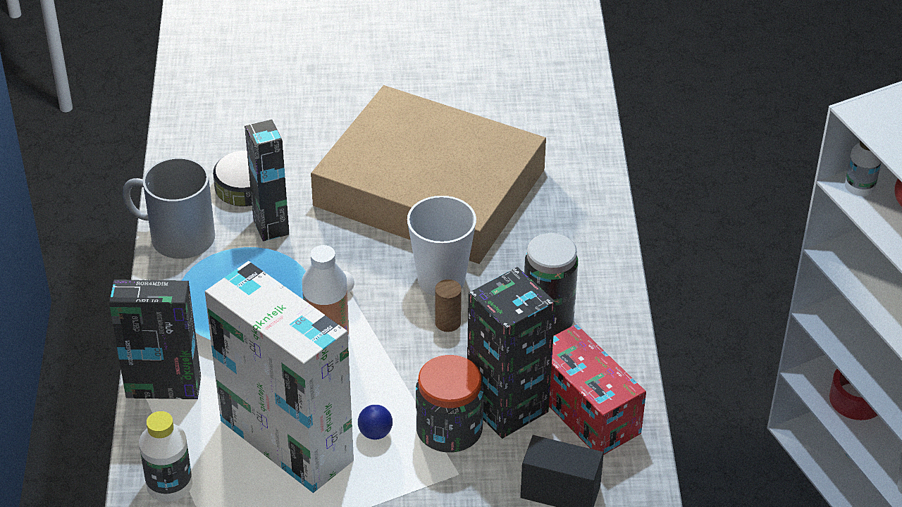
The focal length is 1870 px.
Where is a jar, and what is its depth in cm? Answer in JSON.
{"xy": [449, 403], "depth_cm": 219.6}
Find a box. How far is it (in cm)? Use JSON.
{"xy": [594, 392], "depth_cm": 222.7}
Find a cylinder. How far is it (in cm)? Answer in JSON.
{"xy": [447, 305], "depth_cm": 237.1}
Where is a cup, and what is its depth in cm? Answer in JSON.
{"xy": [441, 239], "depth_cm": 246.7}
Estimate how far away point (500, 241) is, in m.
2.52
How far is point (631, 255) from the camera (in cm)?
250.8
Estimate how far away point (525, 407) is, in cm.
226.7
